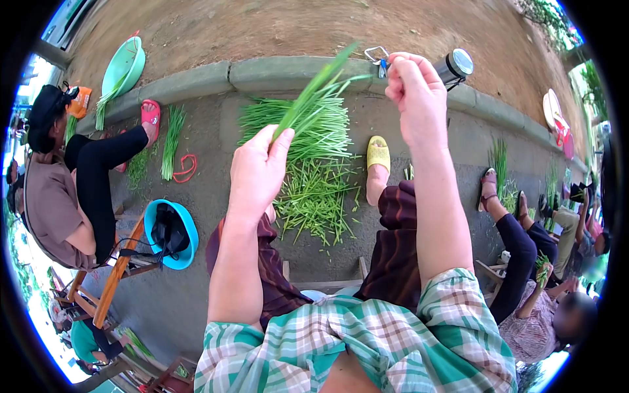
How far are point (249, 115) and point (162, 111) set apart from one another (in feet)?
1.641

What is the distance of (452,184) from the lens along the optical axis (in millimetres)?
209

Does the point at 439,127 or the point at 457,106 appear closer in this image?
the point at 439,127

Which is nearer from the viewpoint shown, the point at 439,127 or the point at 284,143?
the point at 439,127

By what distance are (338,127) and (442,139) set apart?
0.557 m

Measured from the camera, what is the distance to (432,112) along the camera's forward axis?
182 millimetres

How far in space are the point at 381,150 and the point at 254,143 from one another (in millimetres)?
594

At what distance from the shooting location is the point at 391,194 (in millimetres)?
497

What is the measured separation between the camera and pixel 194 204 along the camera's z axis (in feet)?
2.596

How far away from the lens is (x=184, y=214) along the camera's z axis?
71.9 centimetres

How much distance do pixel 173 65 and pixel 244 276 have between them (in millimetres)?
933

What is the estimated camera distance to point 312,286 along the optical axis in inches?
28.41

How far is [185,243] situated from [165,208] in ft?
0.611

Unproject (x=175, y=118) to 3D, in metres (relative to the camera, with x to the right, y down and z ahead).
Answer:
(-0.640, -0.321, 0.748)

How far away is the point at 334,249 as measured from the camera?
802 millimetres

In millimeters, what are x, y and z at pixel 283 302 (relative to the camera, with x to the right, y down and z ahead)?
(-54, 227, 348)

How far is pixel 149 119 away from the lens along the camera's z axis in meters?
0.661

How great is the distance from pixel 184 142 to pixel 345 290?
2.840 ft

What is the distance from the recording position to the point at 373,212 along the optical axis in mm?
779

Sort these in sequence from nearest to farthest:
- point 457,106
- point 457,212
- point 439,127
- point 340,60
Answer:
point 439,127 → point 457,212 → point 340,60 → point 457,106

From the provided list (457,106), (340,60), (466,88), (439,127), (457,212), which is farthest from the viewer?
(457,106)

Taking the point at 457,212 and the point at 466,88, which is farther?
the point at 466,88

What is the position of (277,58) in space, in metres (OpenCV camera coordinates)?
(-0.119, -0.442, 0.588)
